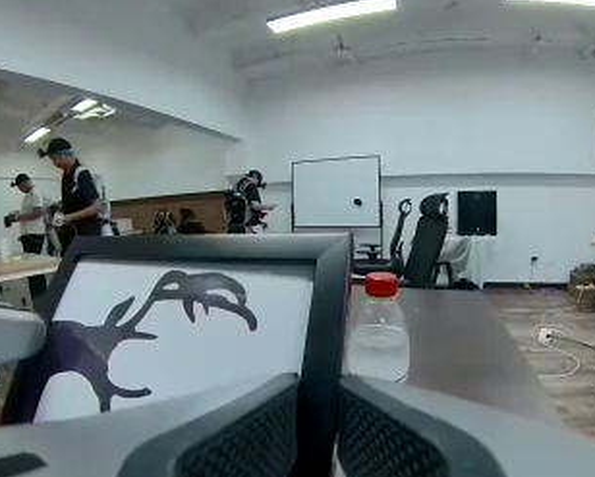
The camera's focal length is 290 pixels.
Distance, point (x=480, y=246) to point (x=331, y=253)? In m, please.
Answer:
2.89m
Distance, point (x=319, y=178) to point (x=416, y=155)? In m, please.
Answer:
1.30m
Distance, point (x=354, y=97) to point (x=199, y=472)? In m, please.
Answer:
4.15m
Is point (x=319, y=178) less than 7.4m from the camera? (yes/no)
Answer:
yes
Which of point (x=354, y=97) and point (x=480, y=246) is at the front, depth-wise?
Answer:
point (x=480, y=246)
